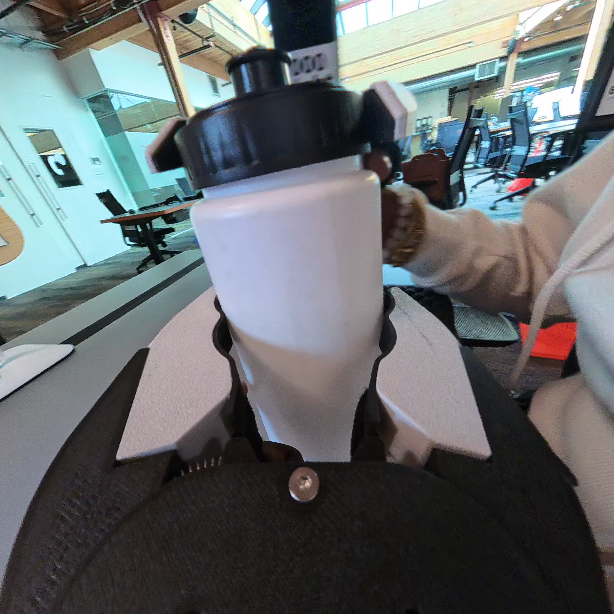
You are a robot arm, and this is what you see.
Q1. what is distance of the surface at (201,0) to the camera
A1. 331.5 centimeters

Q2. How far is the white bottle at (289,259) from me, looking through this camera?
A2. 7.7 centimeters

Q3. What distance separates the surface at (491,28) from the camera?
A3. 485.5 centimeters

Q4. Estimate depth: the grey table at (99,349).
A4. 39.8 centimeters

